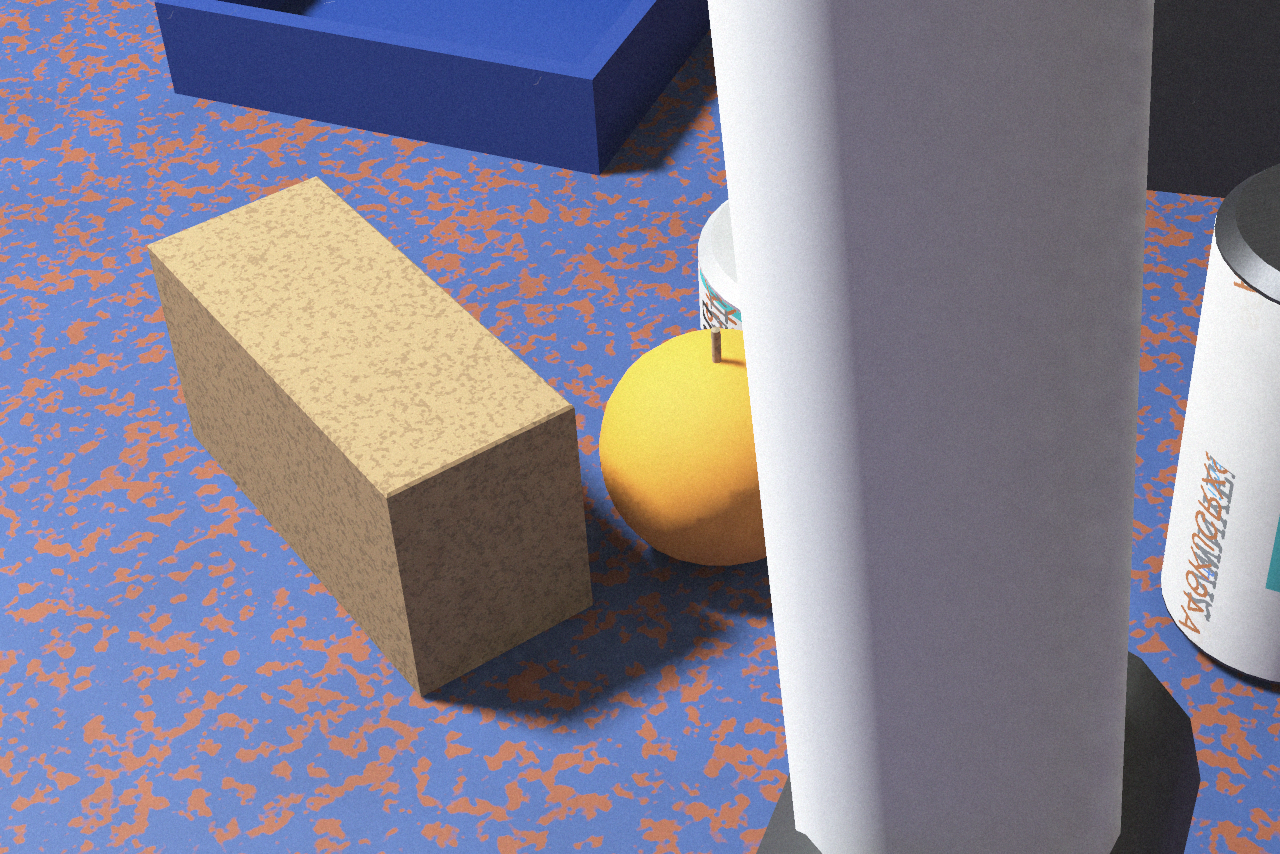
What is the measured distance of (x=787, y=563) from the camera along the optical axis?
1.018 feet

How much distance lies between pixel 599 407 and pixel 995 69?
39.5cm

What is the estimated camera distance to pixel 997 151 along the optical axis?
0.249 meters

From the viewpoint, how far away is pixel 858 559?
0.966 ft

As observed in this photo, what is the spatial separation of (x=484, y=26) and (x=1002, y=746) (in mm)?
540

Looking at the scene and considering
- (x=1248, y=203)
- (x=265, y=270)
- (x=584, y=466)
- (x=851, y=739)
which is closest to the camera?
(x=851, y=739)

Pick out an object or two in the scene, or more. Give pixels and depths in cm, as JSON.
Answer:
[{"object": "box", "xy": [378, 430], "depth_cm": 51.9}]

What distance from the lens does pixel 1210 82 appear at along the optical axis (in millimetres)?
673

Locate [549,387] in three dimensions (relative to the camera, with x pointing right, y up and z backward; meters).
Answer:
(-0.023, 0.010, -0.528)

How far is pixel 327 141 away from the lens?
2.468ft

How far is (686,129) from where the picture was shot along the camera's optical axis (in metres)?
0.746

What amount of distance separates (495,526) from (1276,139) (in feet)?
1.006

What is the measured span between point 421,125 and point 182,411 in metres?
0.158

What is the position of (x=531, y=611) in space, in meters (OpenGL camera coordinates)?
(-0.028, -0.048, -0.554)

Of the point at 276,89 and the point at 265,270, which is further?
the point at 276,89

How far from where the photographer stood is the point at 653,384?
0.551m

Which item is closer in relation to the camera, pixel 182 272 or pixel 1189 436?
pixel 1189 436

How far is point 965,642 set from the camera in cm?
29.9
